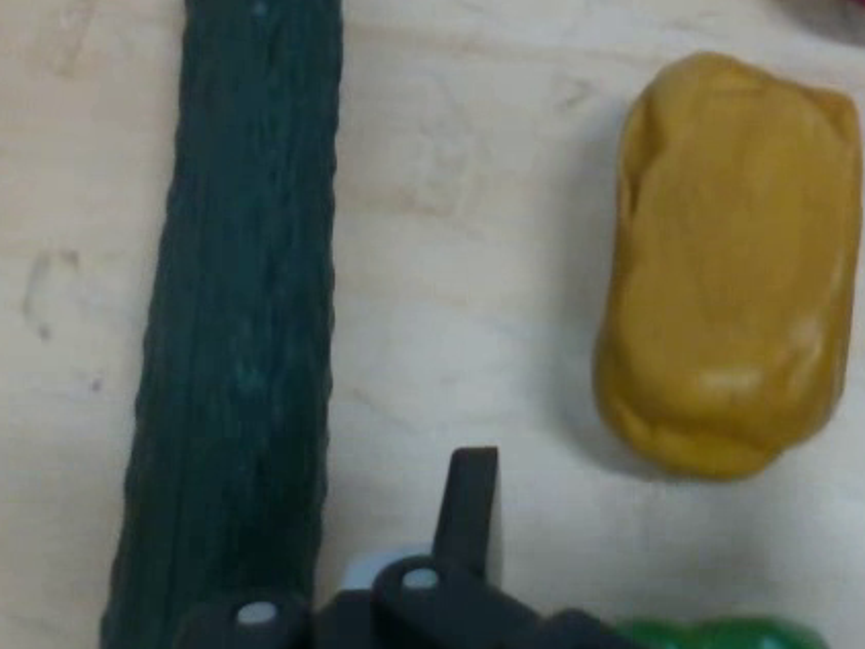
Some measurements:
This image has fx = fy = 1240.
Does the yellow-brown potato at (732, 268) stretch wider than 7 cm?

No

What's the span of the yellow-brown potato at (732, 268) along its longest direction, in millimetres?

86 mm

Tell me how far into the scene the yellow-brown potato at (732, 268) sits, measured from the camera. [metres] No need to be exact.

0.25 m

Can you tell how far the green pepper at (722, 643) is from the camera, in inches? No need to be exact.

9 in

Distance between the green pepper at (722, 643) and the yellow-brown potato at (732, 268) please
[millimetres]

73 mm

